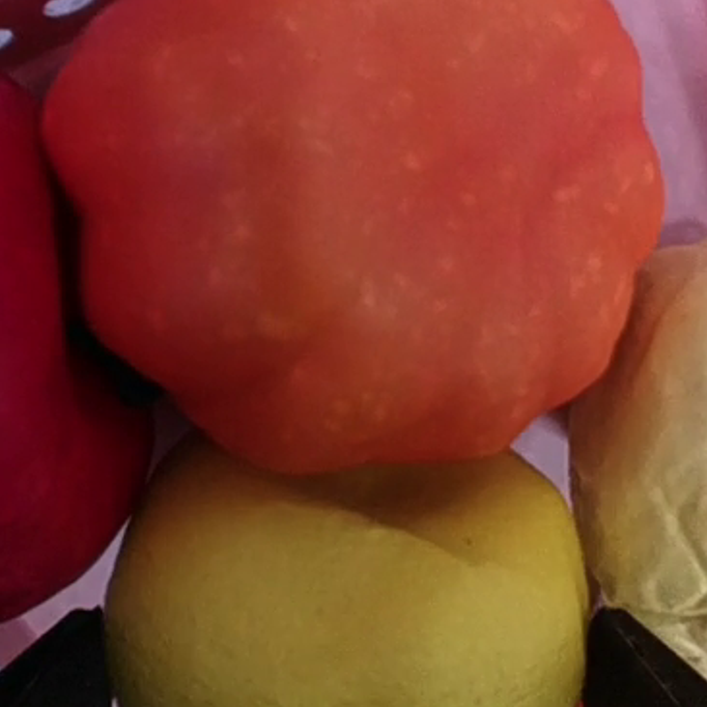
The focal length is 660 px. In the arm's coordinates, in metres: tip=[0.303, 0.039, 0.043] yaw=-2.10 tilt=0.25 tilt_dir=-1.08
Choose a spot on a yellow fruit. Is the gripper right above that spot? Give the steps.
Yellow fruit: pixel (362, 628)
Where the gripper would land: (347, 649)
Error right in the image: about -0.001 m
Error up in the image: about 0.019 m
Image right, in the arm's axes = (cos(yaw), sin(yaw)) = (cos(-2.10), sin(-2.10)) = (-0.505, -0.863)
Image up, in the arm's axes = (-sin(yaw), cos(yaw)) = (0.863, -0.505)
Move = error right * image right + error up * image up = -0.001 * (-0.505, -0.863) + 0.019 * (0.863, -0.505) = (0.017, -0.009) m
Target = tip + move = (0.303, 0.039) + (0.017, -0.009) = (0.320, 0.030) m
Distance to move = sqrt(0.017^2 + (-0.009)^2) = 0.019 m
Lined up (within 0.02 m)? 0.019 < 0.02, so yes
